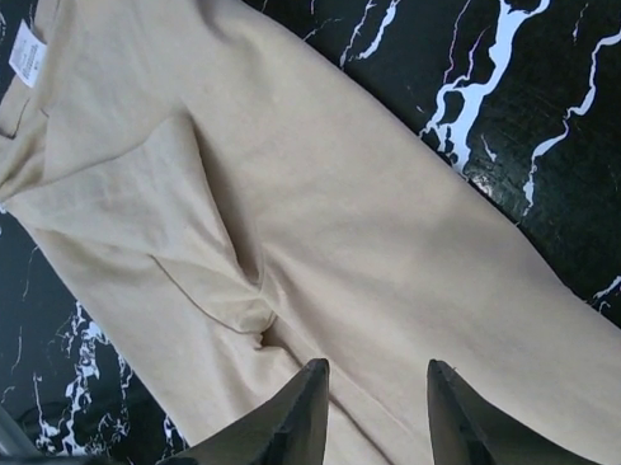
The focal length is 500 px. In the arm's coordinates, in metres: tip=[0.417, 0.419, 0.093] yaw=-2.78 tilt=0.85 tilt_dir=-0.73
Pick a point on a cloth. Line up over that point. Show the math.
Cloth: at (245, 221)
Spot straight below the gripper: (457, 328)
Offset right in the picture ~ -0.106 m
Offset up in the picture ~ 0.047 m
Picture right, in the arm's axes = (cos(yaw), sin(yaw)) = (cos(-2.78), sin(-2.78)) = (-0.935, -0.354)
Picture up, in the arm's axes = (-sin(yaw), cos(yaw)) = (0.354, -0.935)
Move = offset right * picture right + offset up * picture up = -0.106 * (-0.935, -0.354) + 0.047 * (0.354, -0.935) = (0.116, -0.006) m
Target = tip + move = (0.417, 0.419) + (0.116, -0.006) = (0.533, 0.413) m
Distance to move = sqrt(0.116**2 + (-0.006)**2) = 0.116 m
Lined up already (within 0.02 m)? 0.116 >= 0.02, so no
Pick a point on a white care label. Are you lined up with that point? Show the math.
White care label: at (28, 50)
Spot straight below the gripper: (457, 328)
Offset right in the picture ~ -0.292 m
Offset up in the picture ~ 0.161 m
Picture right, in the arm's axes = (cos(yaw), sin(yaw)) = (cos(-2.78), sin(-2.78)) = (-0.935, -0.354)
Picture up, in the arm's axes = (-sin(yaw), cos(yaw)) = (0.354, -0.935)
Move = offset right * picture right + offset up * picture up = -0.292 * (-0.935, -0.354) + 0.161 * (0.354, -0.935) = (0.330, -0.047) m
Target = tip + move = (0.417, 0.419) + (0.330, -0.047) = (0.747, 0.372) m
Distance to move = sqrt(0.330**2 + (-0.047)**2) = 0.333 m
Lined up (within 0.02 m)? 0.333 >= 0.02, so no
